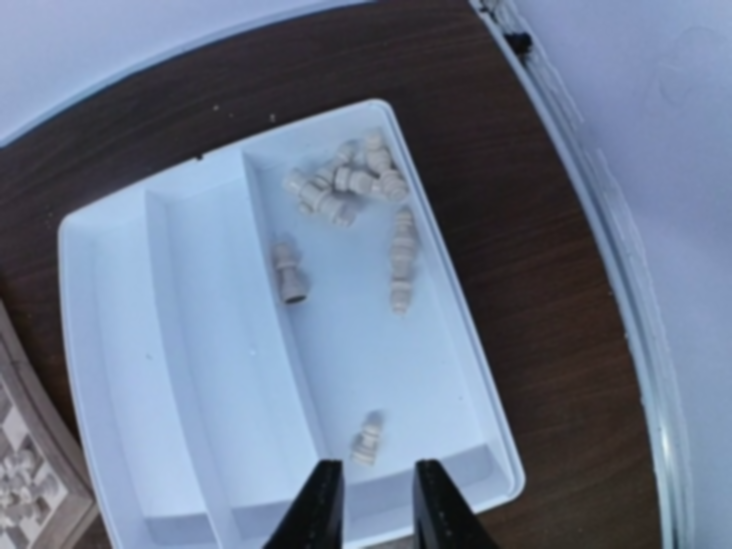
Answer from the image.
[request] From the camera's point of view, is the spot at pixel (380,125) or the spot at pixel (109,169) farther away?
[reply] The spot at pixel (109,169)
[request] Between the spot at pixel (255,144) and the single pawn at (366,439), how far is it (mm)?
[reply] Roughly 208 mm
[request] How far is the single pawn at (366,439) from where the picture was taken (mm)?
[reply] Roughly 229 mm
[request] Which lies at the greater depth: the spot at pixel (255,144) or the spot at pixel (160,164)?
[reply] The spot at pixel (160,164)
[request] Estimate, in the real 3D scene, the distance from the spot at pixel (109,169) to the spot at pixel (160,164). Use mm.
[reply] Roughly 61 mm
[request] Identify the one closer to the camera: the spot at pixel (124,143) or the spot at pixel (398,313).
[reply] The spot at pixel (398,313)
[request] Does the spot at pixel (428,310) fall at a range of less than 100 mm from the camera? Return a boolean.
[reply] False
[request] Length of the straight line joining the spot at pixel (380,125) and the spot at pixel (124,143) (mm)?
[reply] Roughly 245 mm
